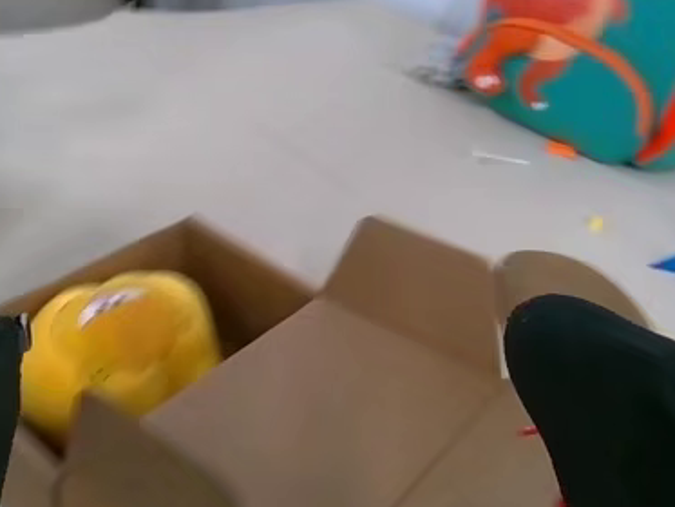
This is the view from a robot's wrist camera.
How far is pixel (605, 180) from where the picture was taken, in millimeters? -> 638
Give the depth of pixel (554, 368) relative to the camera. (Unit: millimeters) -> 94
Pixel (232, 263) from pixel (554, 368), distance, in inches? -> 9.9
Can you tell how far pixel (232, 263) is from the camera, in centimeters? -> 33.2
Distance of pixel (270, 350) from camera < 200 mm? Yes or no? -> No.
